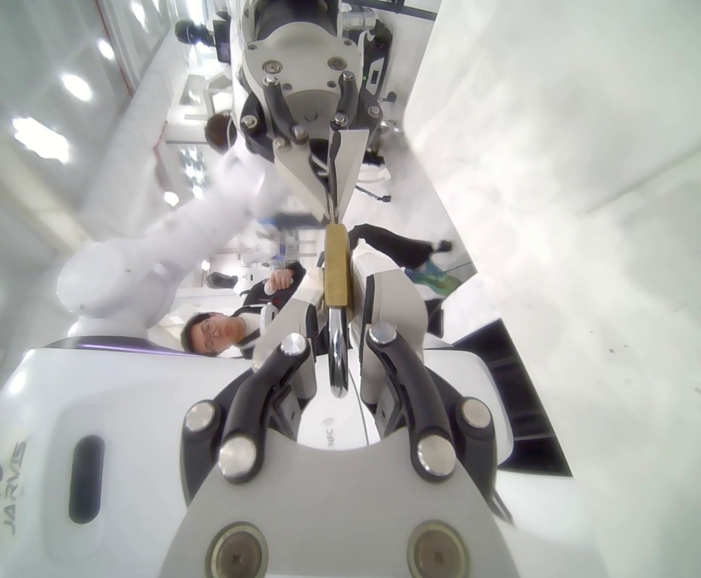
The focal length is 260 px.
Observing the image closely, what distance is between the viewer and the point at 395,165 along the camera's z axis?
185.8cm

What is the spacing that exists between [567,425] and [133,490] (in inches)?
14.83

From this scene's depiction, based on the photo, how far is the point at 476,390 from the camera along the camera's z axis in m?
0.340

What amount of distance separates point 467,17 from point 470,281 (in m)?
0.558

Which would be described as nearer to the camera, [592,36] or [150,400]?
[592,36]

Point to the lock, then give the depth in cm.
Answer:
(335, 269), 10.5 cm

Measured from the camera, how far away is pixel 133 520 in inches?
7.89

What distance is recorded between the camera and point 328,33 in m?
0.156

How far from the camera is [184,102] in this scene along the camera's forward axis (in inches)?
157.53

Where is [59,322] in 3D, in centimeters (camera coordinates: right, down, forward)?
(-347.3, 55.2, 295.8)

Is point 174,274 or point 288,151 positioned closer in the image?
point 288,151

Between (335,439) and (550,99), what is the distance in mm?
379

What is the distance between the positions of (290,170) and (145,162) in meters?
4.835

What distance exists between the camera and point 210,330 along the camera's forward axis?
106.7 cm

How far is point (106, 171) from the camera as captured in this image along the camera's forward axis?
3.468 m

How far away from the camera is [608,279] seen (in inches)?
6.92

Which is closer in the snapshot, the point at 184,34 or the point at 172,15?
the point at 184,34

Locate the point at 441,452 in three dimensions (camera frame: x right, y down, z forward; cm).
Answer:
(2.1, 3.9, 5.6)
